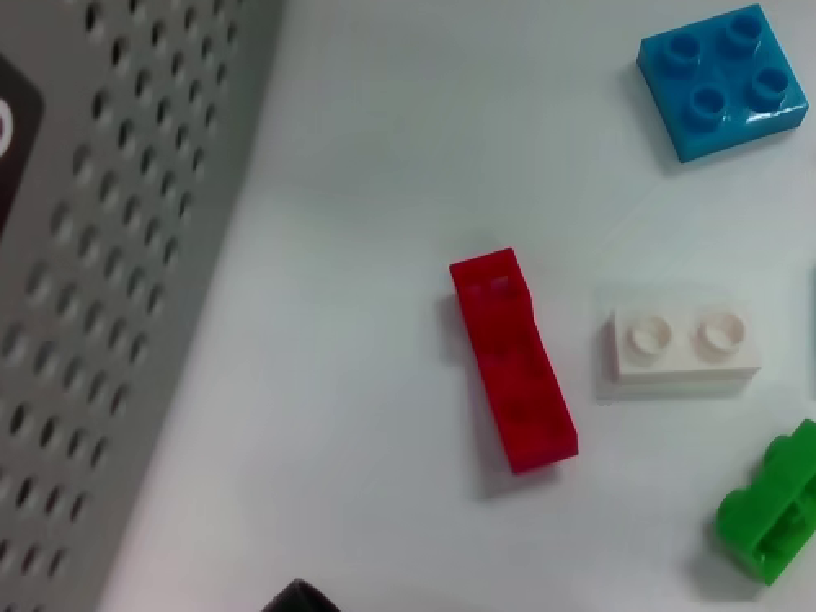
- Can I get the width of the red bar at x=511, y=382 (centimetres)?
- ~1.5 cm
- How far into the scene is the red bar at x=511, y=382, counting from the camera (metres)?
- ~0.219 m
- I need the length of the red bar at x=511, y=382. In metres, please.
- ~0.049 m
